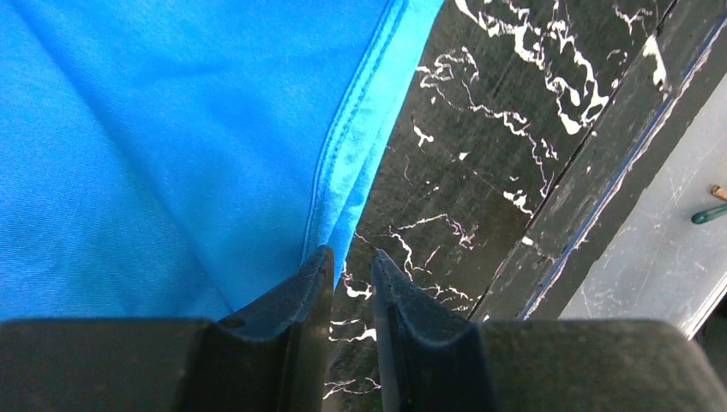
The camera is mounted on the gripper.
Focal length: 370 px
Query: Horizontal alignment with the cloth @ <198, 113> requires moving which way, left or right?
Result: left
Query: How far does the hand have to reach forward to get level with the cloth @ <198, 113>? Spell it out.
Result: four centimetres
